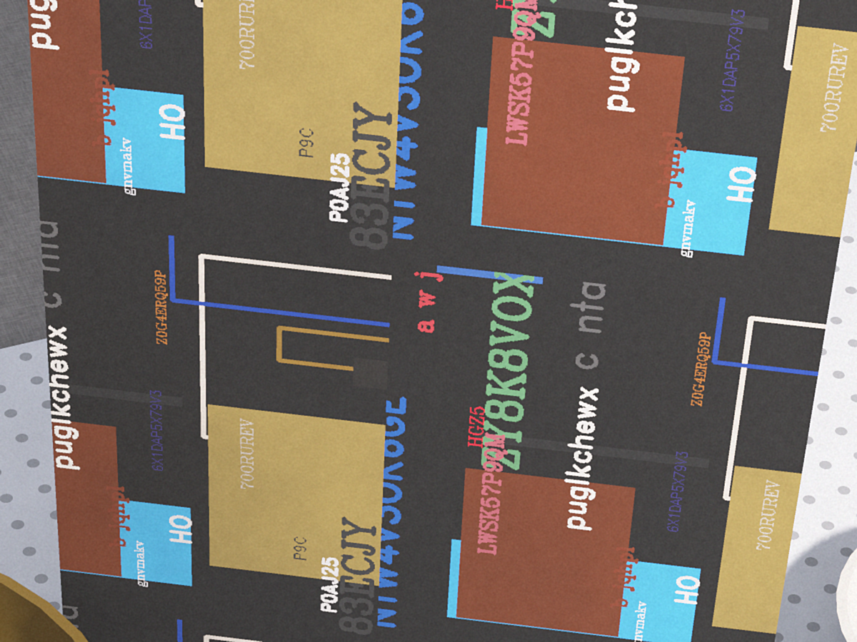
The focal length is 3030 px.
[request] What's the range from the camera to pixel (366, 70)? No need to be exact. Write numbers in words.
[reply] Six hundred eighty-six millimetres
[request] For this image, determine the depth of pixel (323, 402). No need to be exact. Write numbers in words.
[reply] Seven hundred fifty-three millimetres
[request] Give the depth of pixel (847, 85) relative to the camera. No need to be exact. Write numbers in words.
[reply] Six hundred seventy-one millimetres
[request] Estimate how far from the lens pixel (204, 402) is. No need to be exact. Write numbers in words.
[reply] Seven hundred fifty-eight millimetres
